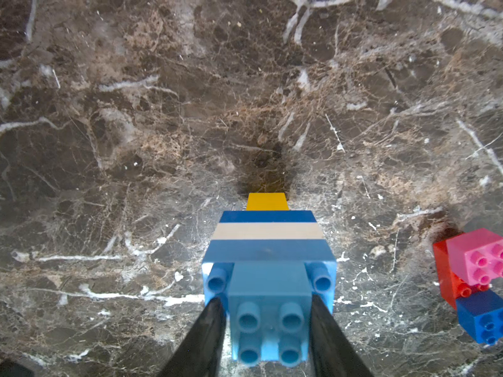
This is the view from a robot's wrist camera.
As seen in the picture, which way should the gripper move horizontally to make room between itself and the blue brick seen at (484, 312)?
left
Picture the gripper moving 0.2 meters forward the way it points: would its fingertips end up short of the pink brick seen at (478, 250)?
no
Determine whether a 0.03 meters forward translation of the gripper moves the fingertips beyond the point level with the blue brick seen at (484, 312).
no
